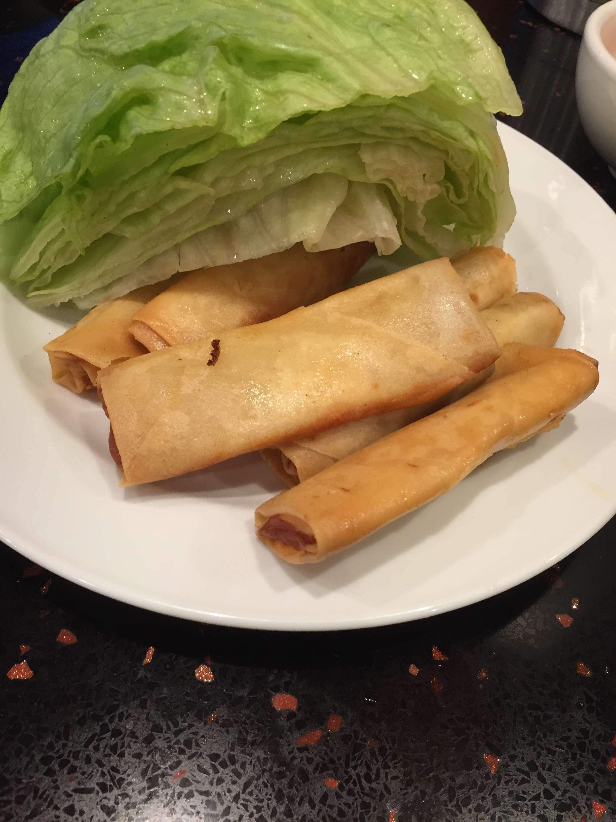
Operator: Is the fried spring roll seen at (x=296, y=374) small enough across to fit a 5 cm opening? True or false?
Robot: True.
Operator: The fried spring roll seen at (x=296, y=374) — real length?
Robot: 11.0 cm.
